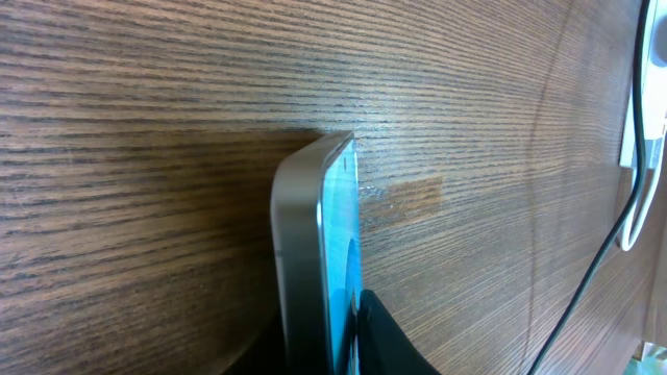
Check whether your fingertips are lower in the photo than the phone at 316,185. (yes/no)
Yes
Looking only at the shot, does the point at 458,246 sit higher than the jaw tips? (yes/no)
Yes
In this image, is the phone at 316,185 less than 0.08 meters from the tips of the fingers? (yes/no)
Yes
